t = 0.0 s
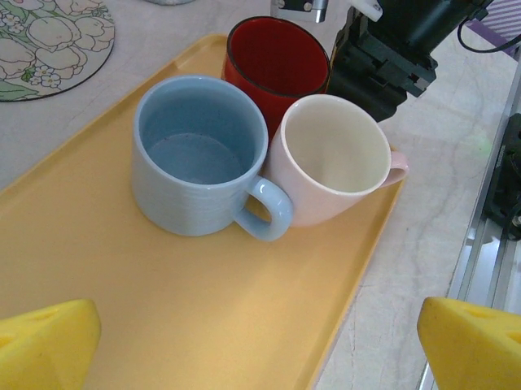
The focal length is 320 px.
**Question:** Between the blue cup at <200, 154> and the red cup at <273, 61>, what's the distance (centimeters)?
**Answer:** They're about 10.7 cm apart.

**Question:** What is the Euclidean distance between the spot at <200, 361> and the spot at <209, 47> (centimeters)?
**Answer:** Best guess: 31.3 cm.

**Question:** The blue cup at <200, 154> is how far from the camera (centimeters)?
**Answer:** 29.3 cm or so.

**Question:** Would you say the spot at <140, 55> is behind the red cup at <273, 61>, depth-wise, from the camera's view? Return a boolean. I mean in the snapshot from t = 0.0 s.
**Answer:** True

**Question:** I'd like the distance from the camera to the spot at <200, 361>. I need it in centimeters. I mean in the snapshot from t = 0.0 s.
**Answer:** Somewhere near 23.2 cm.

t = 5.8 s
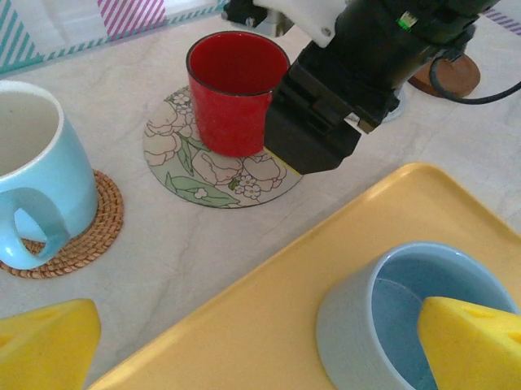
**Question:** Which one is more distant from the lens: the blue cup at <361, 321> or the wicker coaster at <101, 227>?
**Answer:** The wicker coaster, I'd say.

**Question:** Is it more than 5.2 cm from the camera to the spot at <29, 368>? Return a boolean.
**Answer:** True

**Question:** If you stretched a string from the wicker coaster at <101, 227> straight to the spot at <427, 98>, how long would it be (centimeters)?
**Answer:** About 40.5 cm apart.

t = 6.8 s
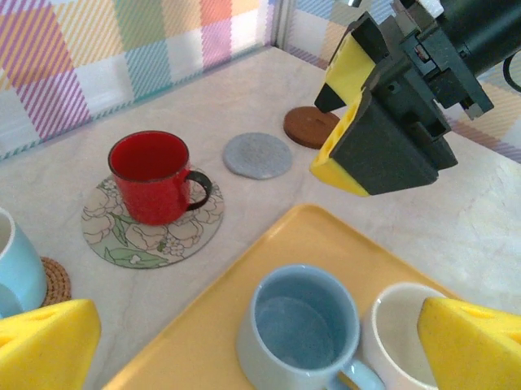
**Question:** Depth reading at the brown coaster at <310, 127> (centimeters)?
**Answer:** I'd estimate 55.9 cm.

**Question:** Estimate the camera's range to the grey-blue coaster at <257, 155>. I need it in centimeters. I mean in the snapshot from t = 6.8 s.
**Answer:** It's about 50.4 cm away.

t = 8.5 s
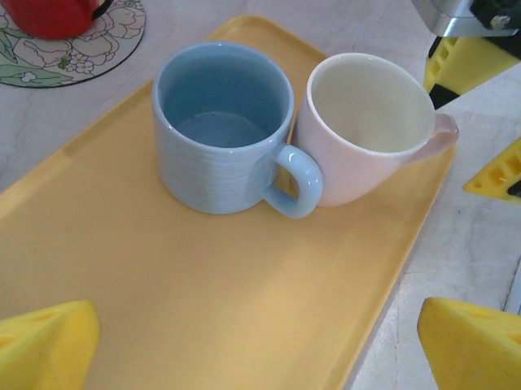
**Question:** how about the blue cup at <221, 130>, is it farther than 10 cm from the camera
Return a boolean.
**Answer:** True

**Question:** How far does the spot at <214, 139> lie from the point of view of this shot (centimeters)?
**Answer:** Depth: 27.8 cm.

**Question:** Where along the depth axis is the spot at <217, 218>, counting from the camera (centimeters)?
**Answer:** 25.4 cm, roughly.

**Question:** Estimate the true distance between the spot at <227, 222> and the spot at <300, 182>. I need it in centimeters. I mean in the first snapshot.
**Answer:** Straight line: 8.2 cm.

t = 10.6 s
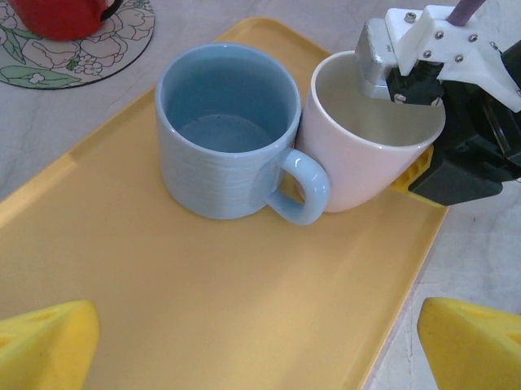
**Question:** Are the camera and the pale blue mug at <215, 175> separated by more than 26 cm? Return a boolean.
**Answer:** False

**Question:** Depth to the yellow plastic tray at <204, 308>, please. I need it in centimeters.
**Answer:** That's 22.0 cm.

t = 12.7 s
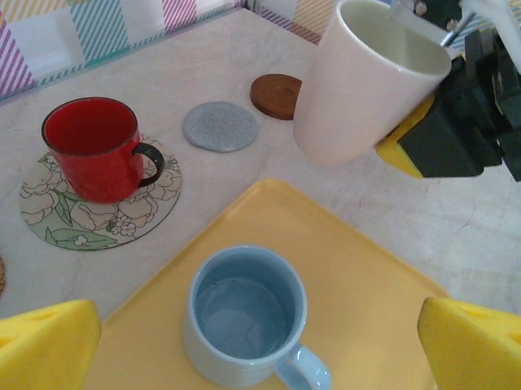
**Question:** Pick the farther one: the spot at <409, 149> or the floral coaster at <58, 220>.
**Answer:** Looks like the floral coaster at <58, 220>.

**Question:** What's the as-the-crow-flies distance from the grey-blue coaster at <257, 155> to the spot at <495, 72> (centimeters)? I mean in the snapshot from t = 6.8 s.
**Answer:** Around 47.7 cm, point to point.

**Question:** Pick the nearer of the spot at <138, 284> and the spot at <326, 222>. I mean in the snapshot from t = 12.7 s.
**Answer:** The spot at <138, 284> is closer.

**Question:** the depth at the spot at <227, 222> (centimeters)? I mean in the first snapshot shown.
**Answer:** 26.3 cm or so.

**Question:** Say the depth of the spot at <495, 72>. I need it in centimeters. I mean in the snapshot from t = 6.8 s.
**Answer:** Close to 58.4 cm.

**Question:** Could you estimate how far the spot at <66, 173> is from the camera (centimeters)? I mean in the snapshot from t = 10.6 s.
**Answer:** Somewhere near 24.8 cm.

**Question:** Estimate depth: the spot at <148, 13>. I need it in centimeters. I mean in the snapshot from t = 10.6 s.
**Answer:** Roughly 34.0 cm.

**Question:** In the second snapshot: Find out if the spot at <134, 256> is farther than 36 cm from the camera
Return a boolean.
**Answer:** False

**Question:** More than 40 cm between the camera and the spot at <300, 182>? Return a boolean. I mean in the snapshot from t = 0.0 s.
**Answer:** False

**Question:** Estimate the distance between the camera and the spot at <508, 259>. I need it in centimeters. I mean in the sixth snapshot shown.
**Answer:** The spot at <508, 259> sits about 40.3 cm away.

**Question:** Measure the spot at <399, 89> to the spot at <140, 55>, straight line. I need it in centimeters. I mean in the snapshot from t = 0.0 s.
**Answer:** Somewhere around 25.8 cm.

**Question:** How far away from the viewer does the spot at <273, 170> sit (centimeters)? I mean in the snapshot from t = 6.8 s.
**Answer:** I'd estimate 48.5 cm.

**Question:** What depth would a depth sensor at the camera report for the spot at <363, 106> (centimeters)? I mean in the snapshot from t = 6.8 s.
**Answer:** The spot at <363, 106> sits about 15.5 cm away.

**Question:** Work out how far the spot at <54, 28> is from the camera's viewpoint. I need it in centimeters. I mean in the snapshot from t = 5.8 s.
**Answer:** The camera is 38.5 cm from the spot at <54, 28>.

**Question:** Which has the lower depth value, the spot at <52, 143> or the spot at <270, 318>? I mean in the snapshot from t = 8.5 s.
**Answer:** It's the spot at <270, 318>.

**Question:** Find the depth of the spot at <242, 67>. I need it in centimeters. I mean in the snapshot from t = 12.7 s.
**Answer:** Its depth is about 57.5 cm.

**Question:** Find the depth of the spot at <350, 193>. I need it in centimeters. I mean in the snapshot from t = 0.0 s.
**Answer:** That's 20.2 cm.

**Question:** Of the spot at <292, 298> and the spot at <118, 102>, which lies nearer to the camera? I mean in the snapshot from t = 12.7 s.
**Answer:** Going with the spot at <292, 298>.

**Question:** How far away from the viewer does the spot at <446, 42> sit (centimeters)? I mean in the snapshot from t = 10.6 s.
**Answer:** The spot at <446, 42> sits about 13.4 cm away.

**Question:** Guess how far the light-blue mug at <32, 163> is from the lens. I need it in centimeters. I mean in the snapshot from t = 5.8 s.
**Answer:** The light-blue mug at <32, 163> sits about 17.4 cm away.

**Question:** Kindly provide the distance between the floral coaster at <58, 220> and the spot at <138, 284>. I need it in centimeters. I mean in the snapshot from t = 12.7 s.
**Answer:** Best guess: 11.9 cm.

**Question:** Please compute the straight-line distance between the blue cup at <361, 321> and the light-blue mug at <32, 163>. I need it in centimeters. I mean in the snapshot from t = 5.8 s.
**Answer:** I'd say 20.0 cm.

